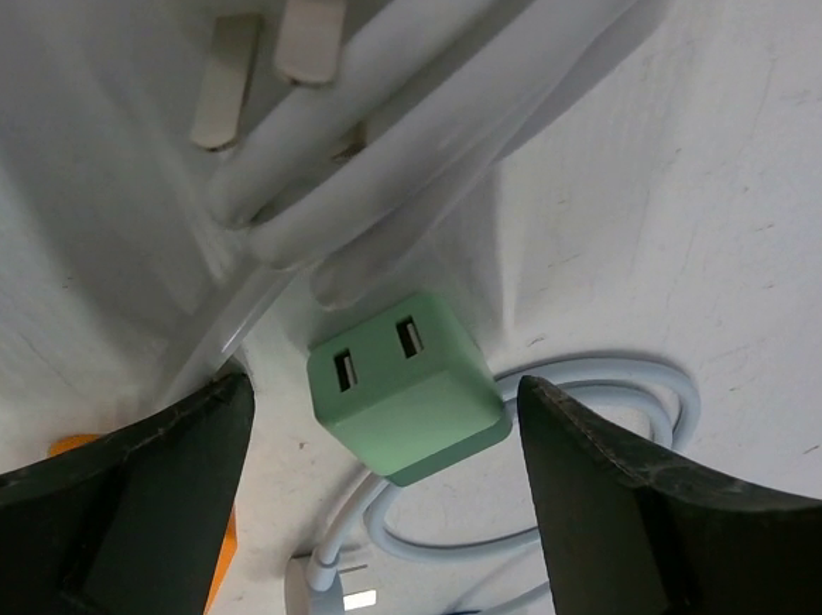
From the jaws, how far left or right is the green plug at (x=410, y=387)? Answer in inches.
right: 0.3 inches
